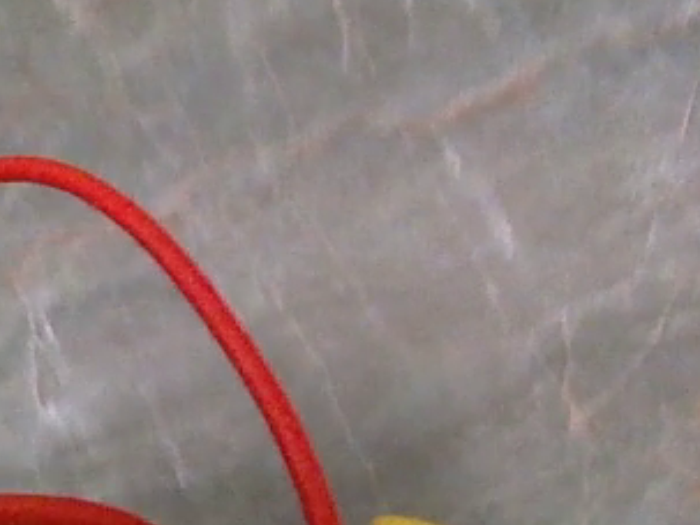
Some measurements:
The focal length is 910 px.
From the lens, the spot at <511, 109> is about 0.152 m away.
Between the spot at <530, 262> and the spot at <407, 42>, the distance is 0.042 m.
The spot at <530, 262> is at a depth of 0.147 m.
